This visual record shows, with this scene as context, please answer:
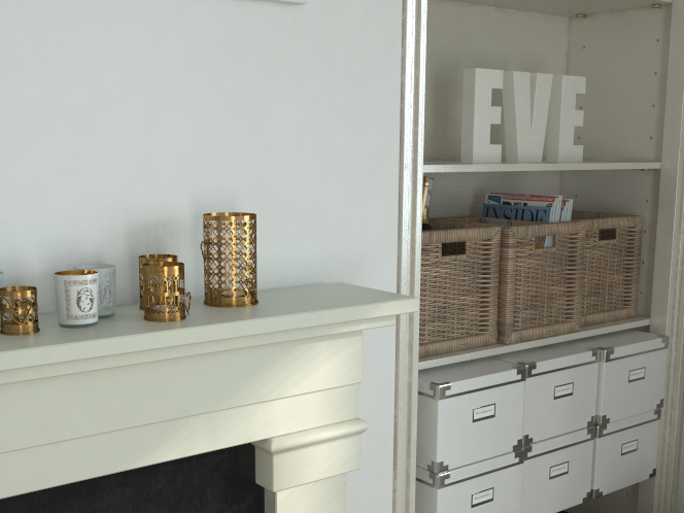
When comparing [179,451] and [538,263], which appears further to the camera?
[538,263]

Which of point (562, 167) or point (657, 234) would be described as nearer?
point (562, 167)

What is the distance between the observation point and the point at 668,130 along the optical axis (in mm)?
2338

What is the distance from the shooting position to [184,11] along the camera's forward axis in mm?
1441

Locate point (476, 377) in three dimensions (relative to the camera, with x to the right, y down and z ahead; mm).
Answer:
(281, 253, 1899)

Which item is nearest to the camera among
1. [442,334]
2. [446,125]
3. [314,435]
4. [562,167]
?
[314,435]

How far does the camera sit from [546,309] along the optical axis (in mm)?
2164

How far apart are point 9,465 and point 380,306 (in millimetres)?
596

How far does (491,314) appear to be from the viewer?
2.07 m

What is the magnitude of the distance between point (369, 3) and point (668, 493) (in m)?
1.59

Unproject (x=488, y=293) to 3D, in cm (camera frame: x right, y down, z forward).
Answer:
(33, 8, 206)

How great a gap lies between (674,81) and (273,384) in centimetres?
145

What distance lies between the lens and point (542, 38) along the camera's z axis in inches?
99.4

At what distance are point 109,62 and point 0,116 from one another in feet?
0.61

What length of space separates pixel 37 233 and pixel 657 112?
167 centimetres

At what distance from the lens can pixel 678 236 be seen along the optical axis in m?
2.37

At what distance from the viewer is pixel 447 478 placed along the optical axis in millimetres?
1872

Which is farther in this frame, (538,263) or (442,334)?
(538,263)

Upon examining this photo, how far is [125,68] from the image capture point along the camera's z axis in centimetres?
139

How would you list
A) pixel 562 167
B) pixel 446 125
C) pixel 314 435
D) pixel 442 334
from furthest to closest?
pixel 446 125
pixel 562 167
pixel 442 334
pixel 314 435

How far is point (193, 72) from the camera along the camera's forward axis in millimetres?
1459

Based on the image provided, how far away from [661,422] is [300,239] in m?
1.30

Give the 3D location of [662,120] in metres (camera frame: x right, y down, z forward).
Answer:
(0.82, -0.35, 2.37)
